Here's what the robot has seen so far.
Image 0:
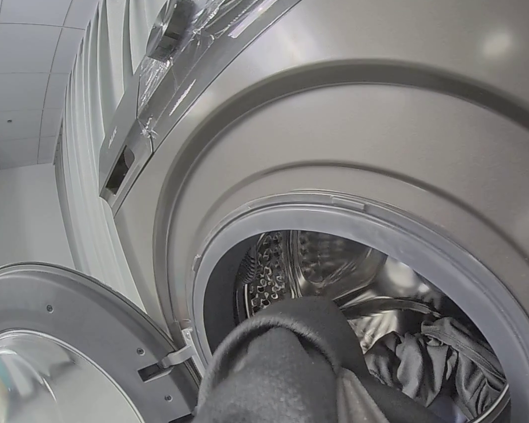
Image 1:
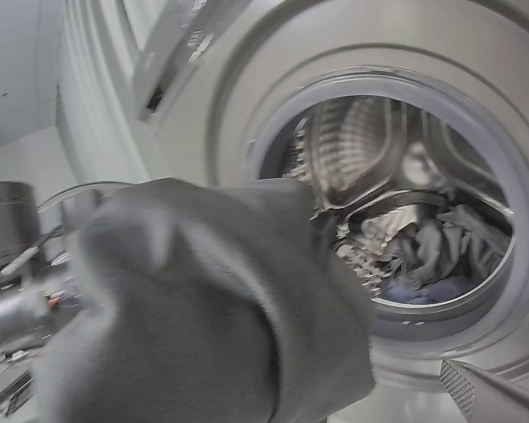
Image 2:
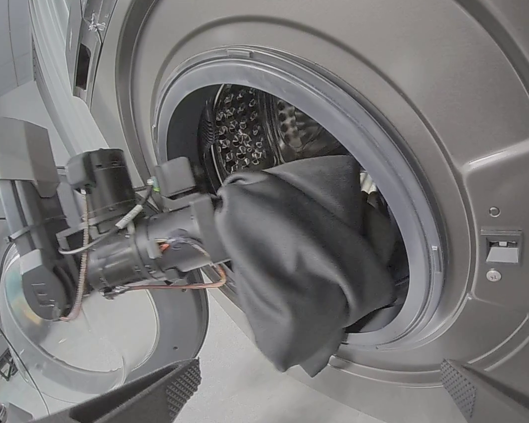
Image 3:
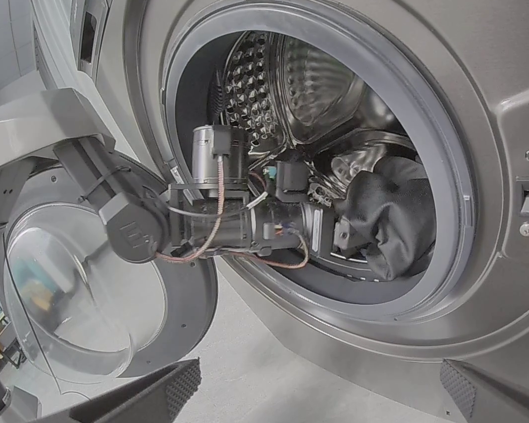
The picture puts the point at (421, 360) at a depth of 8.9 inches.
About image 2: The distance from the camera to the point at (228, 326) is 36.7 inches.
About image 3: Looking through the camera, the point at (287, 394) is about 21.1 inches away.
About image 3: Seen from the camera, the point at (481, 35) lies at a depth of 2.7 inches.
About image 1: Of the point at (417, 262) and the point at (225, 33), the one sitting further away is the point at (417, 262).
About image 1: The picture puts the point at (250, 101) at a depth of 10.8 inches.
